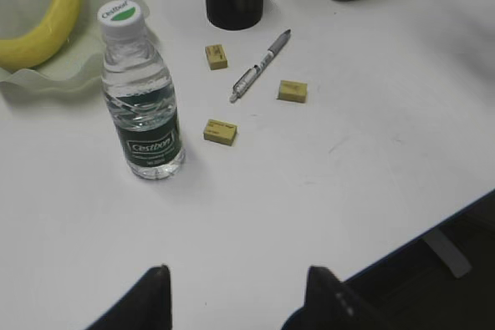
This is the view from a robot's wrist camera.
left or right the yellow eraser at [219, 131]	left
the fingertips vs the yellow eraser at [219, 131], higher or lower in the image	lower
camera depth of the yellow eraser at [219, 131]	43.6 centimetres
